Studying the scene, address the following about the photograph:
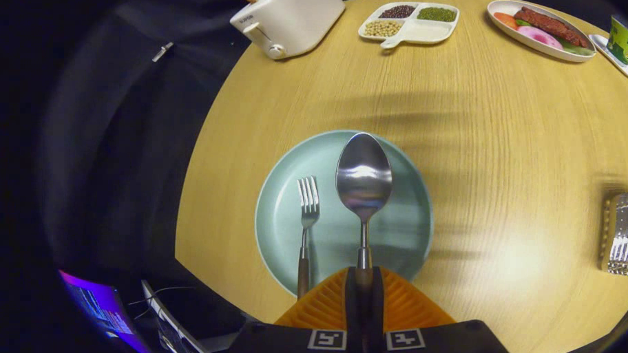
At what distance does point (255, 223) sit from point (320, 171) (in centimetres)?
10.7

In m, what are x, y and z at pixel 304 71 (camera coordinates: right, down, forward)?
(-0.028, -0.218, 0.372)

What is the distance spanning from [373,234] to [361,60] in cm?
29.3

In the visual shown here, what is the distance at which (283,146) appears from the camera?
0.33 metres

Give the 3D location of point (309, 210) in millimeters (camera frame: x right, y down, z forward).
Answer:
(-6, 44, 259)

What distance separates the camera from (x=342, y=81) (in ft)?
1.02

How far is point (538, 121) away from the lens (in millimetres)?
145

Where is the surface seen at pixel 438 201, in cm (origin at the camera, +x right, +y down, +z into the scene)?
(11.9, 2.7, 19.2)

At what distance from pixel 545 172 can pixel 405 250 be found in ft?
0.57

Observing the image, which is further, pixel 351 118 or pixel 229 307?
pixel 229 307

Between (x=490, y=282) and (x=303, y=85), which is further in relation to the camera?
(x=303, y=85)

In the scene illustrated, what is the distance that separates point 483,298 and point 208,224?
42.9 centimetres

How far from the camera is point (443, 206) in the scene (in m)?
0.19

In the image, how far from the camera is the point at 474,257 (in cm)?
15.7

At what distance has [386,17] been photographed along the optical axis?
30.2 cm

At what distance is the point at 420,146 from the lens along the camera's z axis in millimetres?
219

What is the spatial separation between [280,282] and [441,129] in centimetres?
26.5

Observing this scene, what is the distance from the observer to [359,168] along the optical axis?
0.16 metres

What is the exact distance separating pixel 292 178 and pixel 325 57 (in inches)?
10.33

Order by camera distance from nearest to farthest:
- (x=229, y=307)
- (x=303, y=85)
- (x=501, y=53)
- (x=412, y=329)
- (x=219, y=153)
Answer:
(x=412, y=329) < (x=501, y=53) < (x=303, y=85) < (x=219, y=153) < (x=229, y=307)

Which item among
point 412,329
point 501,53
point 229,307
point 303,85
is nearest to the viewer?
point 412,329

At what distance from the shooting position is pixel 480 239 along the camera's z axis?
15.9 cm

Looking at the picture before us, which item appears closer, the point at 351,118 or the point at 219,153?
the point at 351,118
